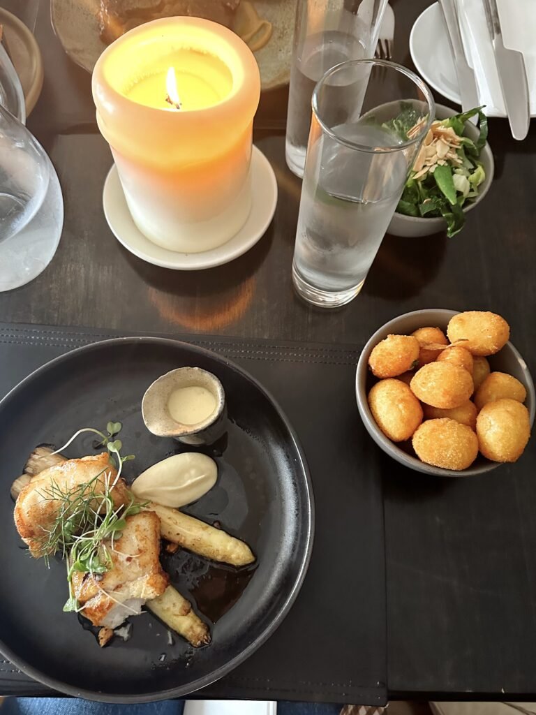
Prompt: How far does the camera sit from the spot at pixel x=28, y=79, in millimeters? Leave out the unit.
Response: 628

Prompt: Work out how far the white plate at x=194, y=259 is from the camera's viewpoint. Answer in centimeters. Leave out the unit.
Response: 59.8

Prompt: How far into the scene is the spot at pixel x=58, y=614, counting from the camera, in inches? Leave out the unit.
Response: 19.8

